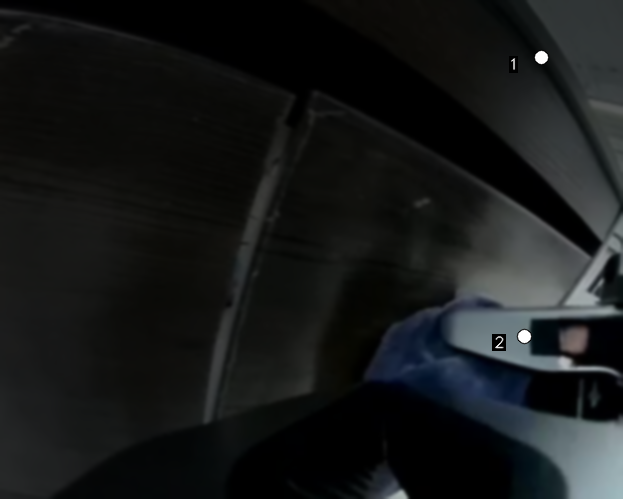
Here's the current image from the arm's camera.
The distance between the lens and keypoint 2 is 4.5 inches.
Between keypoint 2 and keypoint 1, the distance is 6.0 inches.
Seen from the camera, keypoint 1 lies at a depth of 3.8 inches.
